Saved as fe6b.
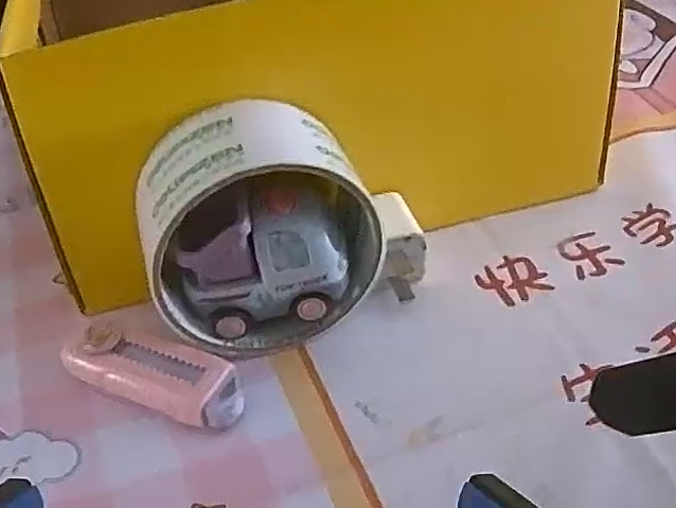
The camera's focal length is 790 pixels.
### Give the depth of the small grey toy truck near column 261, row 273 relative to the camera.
roughly 27.1 centimeters

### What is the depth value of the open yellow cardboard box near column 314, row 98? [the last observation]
roughly 27.9 centimeters

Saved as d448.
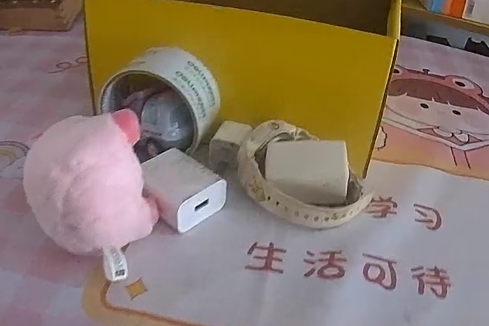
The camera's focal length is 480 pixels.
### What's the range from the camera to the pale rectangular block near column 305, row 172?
roughly 30.6 centimeters

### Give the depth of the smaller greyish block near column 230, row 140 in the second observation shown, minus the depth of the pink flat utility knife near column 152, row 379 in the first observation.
7.0 centimeters

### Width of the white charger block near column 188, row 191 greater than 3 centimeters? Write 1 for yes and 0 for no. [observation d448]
1

